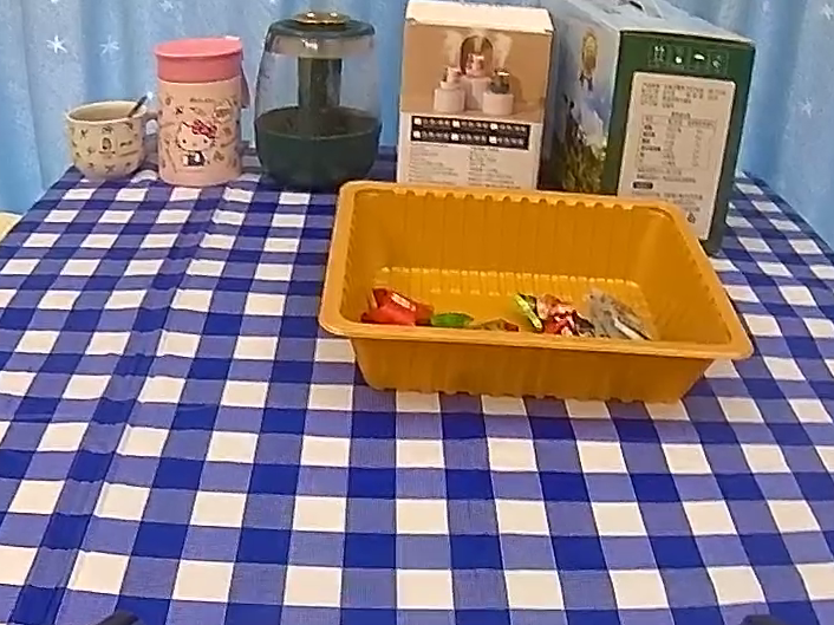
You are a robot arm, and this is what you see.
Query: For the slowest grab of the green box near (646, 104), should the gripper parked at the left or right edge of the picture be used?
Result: left
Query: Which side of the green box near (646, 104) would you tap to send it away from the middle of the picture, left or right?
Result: left
